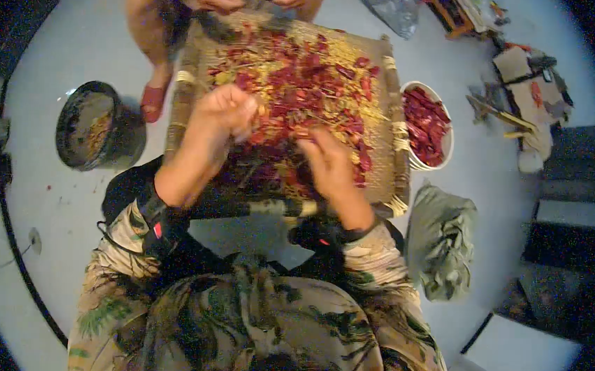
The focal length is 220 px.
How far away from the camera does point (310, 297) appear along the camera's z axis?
0.240 meters

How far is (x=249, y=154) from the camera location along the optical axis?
1.397ft

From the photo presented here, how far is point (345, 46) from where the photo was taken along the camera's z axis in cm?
55.8

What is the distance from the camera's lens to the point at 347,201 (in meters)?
0.312

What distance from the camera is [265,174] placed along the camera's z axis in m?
0.438

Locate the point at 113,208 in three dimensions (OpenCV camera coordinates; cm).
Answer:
(-25.7, 3.1, 21.6)

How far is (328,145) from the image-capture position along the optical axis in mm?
308

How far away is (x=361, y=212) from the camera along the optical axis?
0.320m

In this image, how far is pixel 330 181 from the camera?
30.8 centimetres

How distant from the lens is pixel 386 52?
61.5 centimetres
